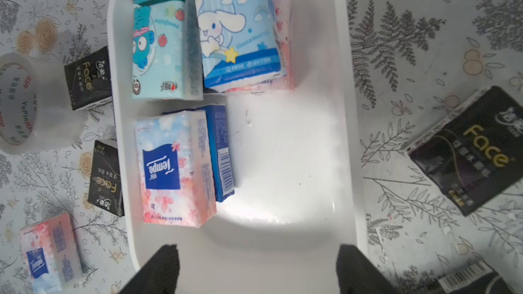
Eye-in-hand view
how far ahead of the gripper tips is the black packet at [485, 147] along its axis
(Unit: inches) 2.3 in
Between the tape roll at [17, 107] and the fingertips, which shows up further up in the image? The tape roll at [17, 107]
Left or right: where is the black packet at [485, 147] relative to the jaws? Right
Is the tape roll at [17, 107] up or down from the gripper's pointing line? Down
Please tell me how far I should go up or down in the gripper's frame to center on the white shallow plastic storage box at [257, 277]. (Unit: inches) 3.9 in down
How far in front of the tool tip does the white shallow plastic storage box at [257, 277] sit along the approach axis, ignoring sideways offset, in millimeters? 55 mm
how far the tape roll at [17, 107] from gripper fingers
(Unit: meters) 0.346 m
